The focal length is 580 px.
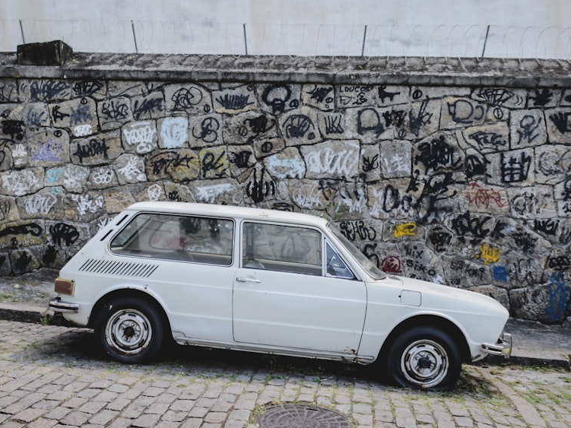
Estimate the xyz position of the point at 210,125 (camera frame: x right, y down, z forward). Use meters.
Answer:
(-1.11, -1.30, 8.55)

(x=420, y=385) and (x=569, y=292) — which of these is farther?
(x=569, y=292)

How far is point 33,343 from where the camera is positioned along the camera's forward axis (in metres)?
6.01

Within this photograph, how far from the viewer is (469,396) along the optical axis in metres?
5.35

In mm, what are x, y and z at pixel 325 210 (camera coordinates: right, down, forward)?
(573, -55, 8459)

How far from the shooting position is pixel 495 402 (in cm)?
523

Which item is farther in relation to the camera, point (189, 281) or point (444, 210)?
point (444, 210)

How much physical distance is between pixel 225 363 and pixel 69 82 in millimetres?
5232

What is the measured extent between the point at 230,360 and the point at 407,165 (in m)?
4.04

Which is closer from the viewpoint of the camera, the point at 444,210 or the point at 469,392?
the point at 469,392

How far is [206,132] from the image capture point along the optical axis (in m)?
8.55

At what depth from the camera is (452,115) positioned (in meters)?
8.34

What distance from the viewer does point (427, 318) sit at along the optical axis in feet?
17.7

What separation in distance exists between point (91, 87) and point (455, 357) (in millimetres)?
6404

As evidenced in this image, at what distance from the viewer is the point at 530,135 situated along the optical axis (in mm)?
8223

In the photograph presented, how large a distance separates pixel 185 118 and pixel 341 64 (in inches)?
97.5

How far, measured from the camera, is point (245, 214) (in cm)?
565

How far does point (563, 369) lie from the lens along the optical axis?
21.7 ft

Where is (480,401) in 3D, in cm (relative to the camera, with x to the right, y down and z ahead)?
(174, 168, 522)

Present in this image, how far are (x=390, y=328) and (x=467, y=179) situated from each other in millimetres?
3705

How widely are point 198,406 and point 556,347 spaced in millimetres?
4755
